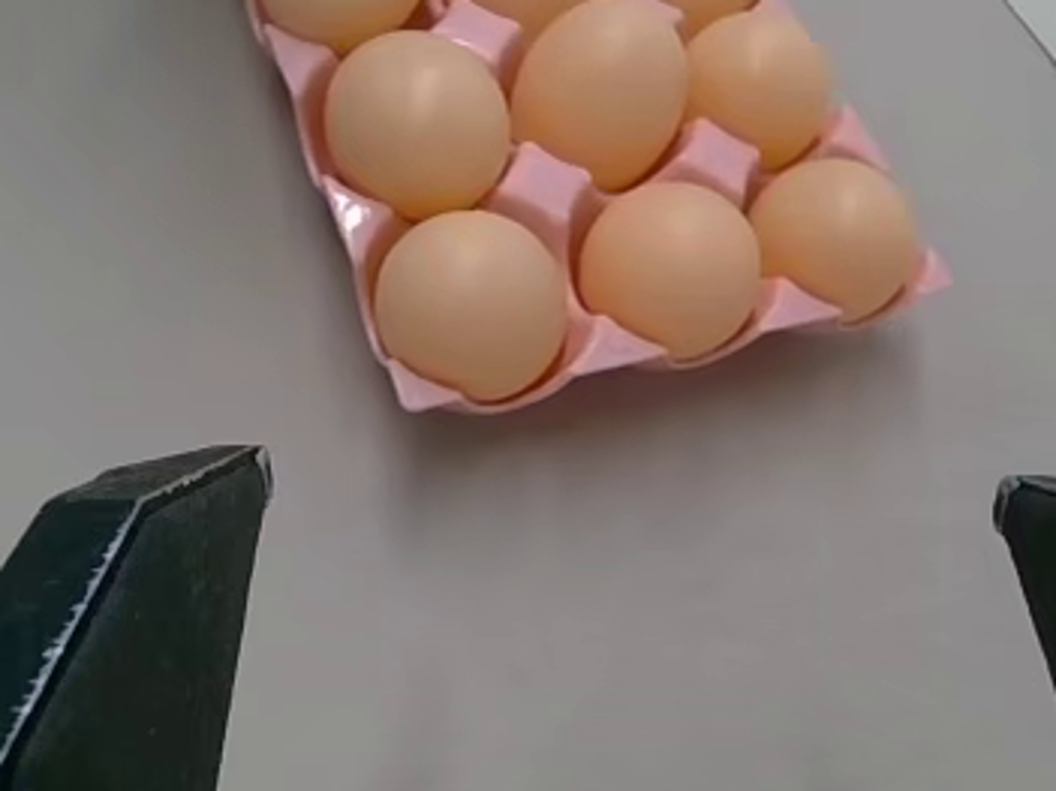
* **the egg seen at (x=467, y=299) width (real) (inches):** 1.5
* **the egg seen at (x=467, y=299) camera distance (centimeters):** 22.8
